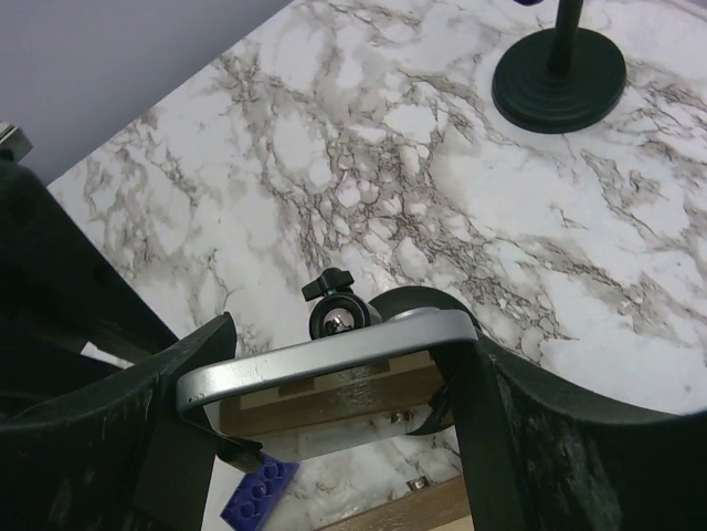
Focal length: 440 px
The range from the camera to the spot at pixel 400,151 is 41.9 cm.
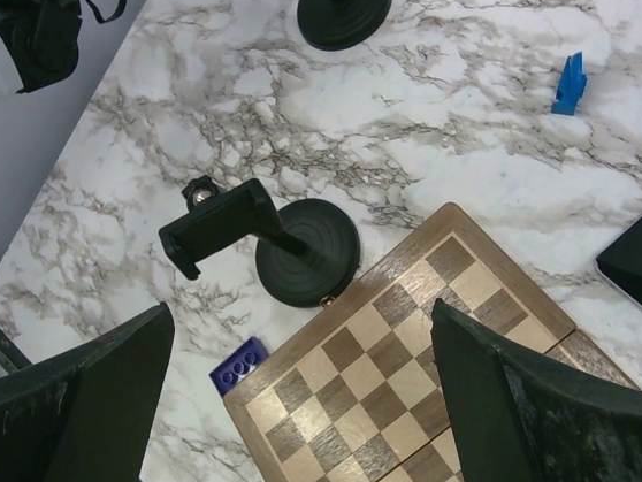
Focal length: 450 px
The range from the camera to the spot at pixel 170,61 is 62.0 cm.
